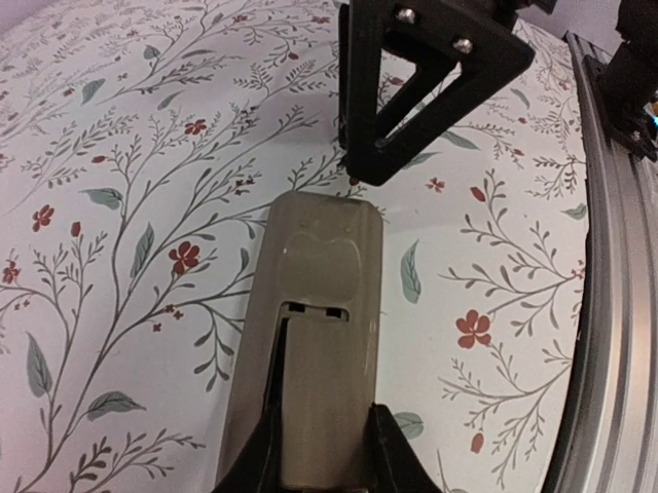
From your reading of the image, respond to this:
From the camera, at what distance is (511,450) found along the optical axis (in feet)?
0.372

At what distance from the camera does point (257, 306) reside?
120 mm

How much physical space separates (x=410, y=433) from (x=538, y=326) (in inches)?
3.19

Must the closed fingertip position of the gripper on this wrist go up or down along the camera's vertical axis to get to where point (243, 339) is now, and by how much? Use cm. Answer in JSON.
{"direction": "up", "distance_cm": 1.8}

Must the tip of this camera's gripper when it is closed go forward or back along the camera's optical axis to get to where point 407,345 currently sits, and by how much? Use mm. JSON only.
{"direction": "forward", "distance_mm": 42}

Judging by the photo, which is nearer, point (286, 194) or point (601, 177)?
point (286, 194)

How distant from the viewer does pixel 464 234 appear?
167 mm

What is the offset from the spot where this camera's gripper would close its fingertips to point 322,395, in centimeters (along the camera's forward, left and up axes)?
(0.2, 0.1, 0.7)

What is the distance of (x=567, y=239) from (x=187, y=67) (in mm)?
282

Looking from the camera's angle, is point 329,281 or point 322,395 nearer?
point 322,395

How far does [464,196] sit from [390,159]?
7.4 centimetres

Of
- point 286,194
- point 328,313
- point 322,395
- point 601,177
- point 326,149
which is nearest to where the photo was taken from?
point 322,395

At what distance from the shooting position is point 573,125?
0.785 ft

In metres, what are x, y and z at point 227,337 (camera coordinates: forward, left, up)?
(0.131, 0.039, -0.038)

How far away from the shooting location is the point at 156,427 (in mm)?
109

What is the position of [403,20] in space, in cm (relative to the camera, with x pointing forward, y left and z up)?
(9.5, -2.5, 7.1)

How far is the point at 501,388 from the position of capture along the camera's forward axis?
0.128m

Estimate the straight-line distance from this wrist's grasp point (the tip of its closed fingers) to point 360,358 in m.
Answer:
0.022

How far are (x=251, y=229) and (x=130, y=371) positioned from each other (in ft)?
0.270

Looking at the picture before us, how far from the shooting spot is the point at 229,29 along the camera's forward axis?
0.861ft

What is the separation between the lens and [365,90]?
111mm

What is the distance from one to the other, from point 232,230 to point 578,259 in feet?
0.618

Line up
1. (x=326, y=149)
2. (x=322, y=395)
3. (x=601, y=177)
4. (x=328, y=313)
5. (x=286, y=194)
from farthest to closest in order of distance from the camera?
(x=601, y=177) > (x=326, y=149) > (x=286, y=194) > (x=328, y=313) > (x=322, y=395)

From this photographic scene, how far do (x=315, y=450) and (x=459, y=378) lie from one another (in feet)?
0.241

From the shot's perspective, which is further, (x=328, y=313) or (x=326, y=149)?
(x=326, y=149)

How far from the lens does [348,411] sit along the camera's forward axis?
0.093m

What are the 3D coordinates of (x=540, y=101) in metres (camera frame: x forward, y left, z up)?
(0.251, -0.187, 0.123)
